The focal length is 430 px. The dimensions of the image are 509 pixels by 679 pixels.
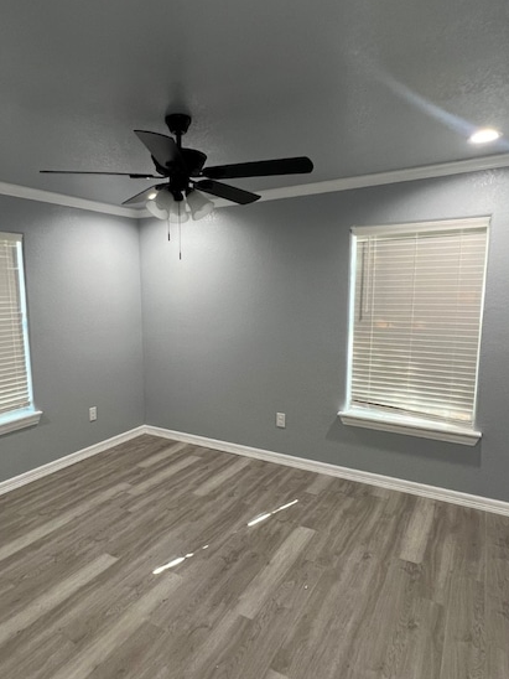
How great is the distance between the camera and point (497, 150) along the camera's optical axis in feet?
9.65

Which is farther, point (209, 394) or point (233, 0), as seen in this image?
point (209, 394)

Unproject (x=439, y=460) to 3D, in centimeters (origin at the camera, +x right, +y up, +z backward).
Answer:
(136, -92, -337)

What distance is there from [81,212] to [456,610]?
13.1 ft

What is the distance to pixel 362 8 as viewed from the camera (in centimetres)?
145

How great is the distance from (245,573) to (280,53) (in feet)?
8.27

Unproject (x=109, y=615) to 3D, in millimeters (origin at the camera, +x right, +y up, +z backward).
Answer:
(-733, -1383, -2014)

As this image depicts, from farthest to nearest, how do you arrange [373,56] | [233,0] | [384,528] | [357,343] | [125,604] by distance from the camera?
[357,343] > [384,528] > [125,604] > [373,56] > [233,0]

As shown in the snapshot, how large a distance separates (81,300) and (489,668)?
3.75 meters

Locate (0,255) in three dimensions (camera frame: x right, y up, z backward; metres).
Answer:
(-2.04, 0.66, -3.22)

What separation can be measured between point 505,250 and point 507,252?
11 mm

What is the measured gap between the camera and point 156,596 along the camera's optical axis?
2164mm

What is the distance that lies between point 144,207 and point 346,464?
120 inches

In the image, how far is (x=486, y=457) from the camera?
3223mm

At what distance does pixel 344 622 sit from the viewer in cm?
209

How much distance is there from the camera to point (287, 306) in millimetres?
3806

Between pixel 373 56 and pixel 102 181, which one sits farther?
pixel 102 181

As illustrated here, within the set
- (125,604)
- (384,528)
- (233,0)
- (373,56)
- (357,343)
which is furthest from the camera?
(357,343)

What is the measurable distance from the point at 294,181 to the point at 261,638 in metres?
3.12

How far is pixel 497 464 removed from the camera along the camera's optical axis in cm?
320

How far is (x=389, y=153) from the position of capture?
9.55ft

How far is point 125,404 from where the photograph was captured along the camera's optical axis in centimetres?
442

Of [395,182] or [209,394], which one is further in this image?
[209,394]
